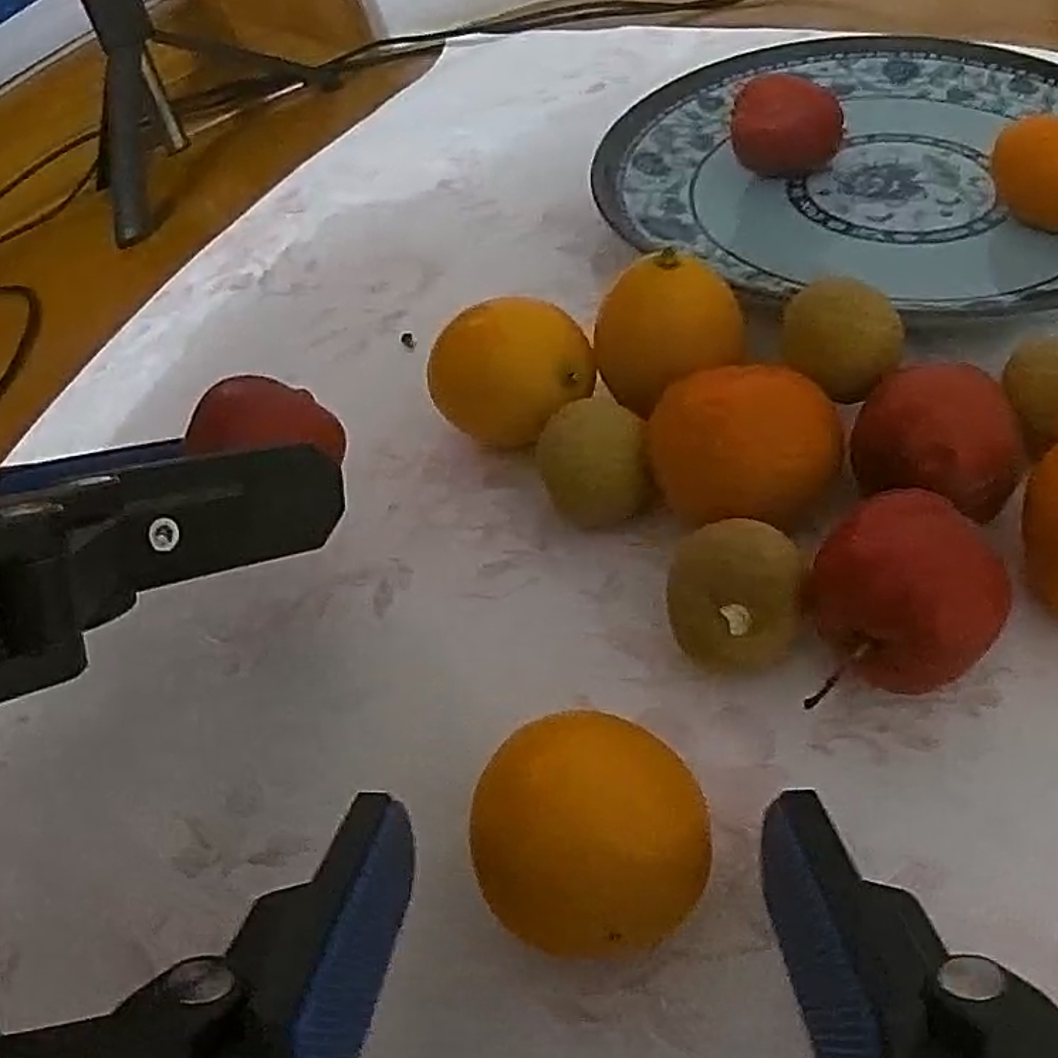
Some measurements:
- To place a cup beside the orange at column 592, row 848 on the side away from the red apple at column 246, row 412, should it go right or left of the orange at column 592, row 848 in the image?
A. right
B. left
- A
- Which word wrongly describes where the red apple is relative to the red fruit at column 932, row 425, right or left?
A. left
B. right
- B
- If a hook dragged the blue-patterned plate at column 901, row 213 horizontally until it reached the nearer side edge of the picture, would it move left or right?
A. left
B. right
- B
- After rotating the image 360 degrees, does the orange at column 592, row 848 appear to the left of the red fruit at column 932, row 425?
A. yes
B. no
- A
